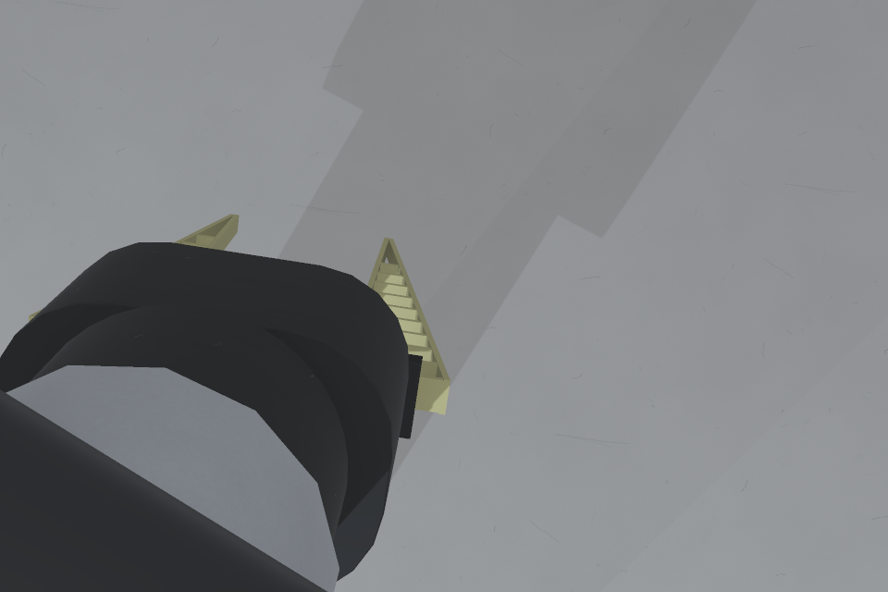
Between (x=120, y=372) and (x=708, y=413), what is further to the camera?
(x=708, y=413)

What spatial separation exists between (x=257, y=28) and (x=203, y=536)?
545mm

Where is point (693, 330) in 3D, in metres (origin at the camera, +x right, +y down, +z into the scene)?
(0.112, 0.016, 0.624)

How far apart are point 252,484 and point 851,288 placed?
0.477 meters

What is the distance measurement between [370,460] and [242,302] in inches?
1.61

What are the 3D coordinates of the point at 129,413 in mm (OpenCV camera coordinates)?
(-46, 17, 203)

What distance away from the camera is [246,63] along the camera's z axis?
2.211ft

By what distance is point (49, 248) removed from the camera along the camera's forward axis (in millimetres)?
640

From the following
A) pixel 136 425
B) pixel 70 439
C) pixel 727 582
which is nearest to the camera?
pixel 70 439

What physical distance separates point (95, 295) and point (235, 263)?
39 millimetres

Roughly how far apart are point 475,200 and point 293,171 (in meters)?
0.087

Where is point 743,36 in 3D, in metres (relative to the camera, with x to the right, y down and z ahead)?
(0.146, -0.127, 0.678)

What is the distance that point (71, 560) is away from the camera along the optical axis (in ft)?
0.476

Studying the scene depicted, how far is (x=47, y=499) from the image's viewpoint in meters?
0.152

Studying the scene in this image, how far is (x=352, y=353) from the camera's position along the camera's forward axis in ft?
0.885

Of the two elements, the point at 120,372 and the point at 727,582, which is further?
the point at 727,582

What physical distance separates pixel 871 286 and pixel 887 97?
9.9 centimetres

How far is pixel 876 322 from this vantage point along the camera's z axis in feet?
2.050

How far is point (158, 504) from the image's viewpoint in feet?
0.547

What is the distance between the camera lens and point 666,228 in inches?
25.26

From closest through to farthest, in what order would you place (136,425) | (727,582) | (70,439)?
(70,439) < (136,425) < (727,582)

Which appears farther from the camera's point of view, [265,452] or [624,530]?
[624,530]

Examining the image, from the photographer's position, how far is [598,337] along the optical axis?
623 mm
